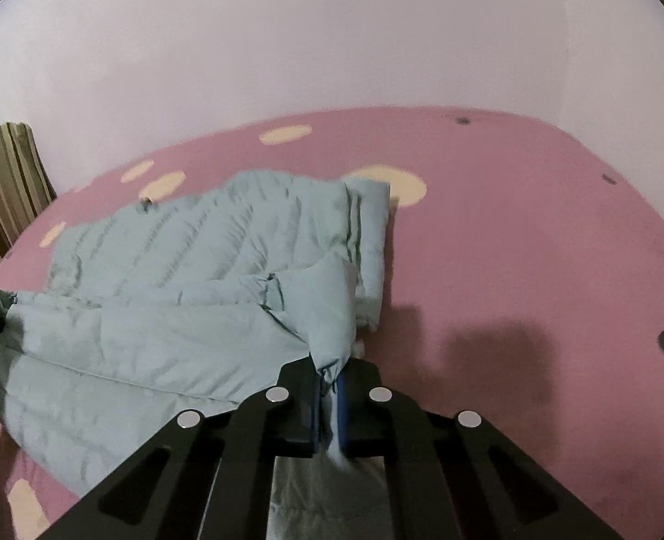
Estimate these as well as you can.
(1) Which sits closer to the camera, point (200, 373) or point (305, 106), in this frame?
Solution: point (200, 373)
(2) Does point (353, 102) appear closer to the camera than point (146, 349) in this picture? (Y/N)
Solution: N
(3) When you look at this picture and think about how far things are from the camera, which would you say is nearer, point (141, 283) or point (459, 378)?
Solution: point (459, 378)
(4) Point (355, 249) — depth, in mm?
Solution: around 218 millimetres
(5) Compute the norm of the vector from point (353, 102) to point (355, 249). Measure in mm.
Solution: around 560 millimetres
